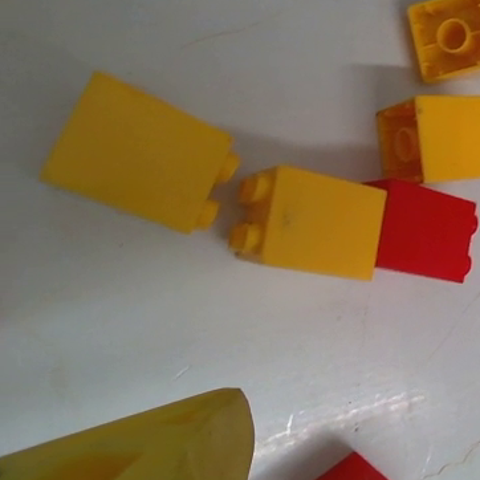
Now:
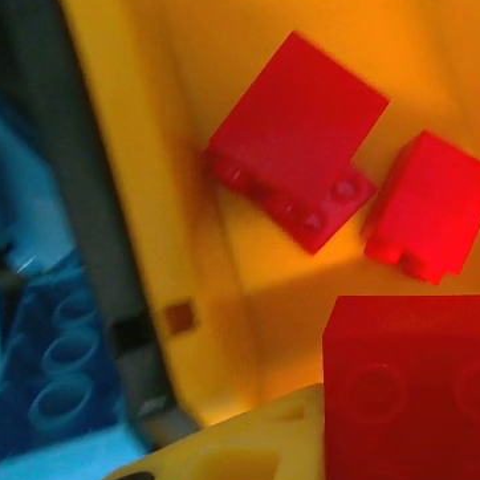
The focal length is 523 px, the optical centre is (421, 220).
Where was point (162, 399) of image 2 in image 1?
out of view
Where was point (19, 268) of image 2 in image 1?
out of view
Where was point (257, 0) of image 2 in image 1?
out of view
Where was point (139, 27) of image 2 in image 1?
out of view
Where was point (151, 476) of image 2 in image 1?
on the gripper
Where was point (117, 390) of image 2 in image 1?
out of view
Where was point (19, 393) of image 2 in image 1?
out of view
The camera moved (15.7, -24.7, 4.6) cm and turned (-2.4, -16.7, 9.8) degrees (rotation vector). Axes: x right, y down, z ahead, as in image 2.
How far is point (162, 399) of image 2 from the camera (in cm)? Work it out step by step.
Same point in image 1: out of view, so can't triangulate
Depth ≈ 10.7 cm
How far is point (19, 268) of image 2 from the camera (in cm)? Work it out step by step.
Same point in image 1: out of view, so can't triangulate
Depth ≈ 13.9 cm
